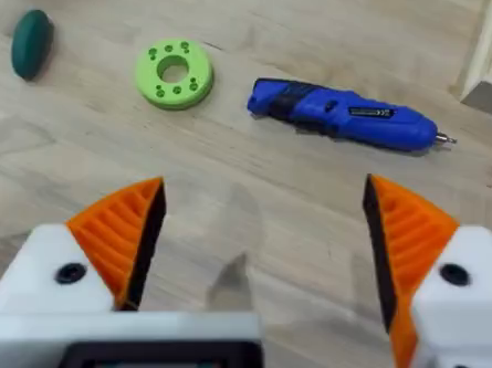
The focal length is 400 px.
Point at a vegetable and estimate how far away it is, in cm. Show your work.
Pixel: (32, 44)
Opposite edges: (21, 77), (41, 10)
Size in pixels = √((41 - 21)² + (77 - 10)²) = 70 px
Actual size ≈ 8.8 cm
Depth = focal length × actual size / size in pixels = 400 × 8.8 / 70 = 50.3 cm
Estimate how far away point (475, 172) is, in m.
0.448
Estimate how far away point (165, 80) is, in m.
0.485
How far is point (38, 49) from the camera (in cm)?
48.3
